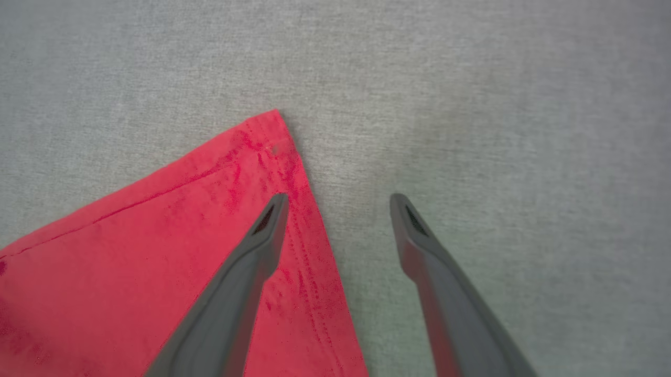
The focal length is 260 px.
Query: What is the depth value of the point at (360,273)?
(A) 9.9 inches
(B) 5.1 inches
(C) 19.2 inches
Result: B
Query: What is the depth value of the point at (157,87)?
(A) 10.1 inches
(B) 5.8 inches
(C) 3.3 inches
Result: B
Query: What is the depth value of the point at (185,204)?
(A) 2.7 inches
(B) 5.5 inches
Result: B
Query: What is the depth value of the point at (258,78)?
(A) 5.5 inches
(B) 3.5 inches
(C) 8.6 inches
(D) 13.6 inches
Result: A
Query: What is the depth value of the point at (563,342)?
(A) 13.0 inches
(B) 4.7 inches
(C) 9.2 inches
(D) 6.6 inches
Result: B
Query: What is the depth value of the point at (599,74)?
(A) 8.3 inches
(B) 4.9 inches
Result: B
